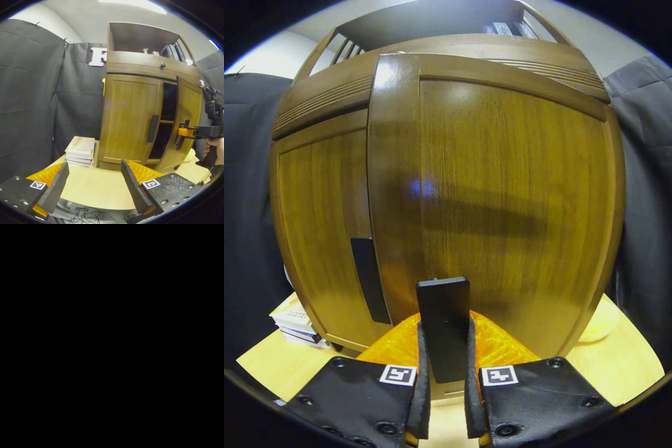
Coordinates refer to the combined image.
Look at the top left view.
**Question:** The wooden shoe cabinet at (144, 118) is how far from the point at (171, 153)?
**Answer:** Somewhere around 34.8 centimeters.

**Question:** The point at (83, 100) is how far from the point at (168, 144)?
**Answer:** Somewhere around 91.4 centimeters.

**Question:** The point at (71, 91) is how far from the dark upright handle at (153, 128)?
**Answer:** Somewhere around 91.1 centimeters.

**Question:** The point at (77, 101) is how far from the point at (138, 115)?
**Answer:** Somewhere around 73.9 centimeters.

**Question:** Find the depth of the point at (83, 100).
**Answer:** Looks like 102.6 centimeters.

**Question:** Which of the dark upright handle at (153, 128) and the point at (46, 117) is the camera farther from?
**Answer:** That would be the point at (46, 117).

